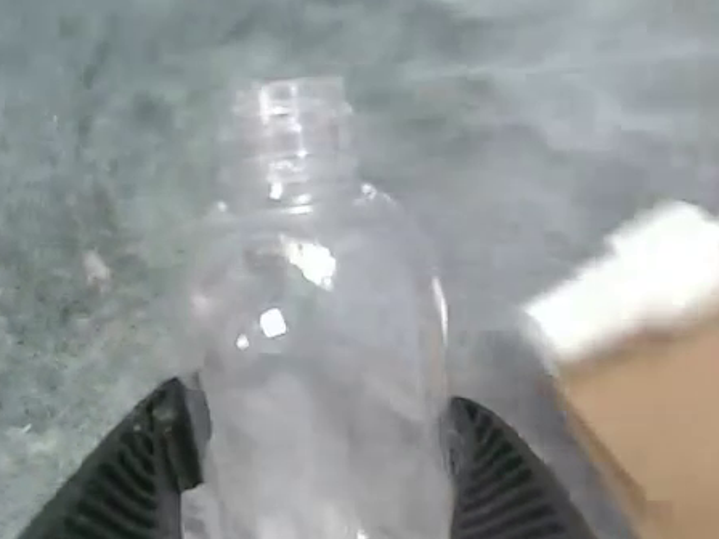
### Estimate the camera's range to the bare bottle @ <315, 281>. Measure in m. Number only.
0.16

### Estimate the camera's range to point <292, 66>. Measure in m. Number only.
0.16

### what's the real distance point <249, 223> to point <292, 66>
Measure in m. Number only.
0.03

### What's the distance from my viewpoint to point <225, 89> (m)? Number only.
0.15

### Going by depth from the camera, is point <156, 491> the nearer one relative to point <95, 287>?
yes

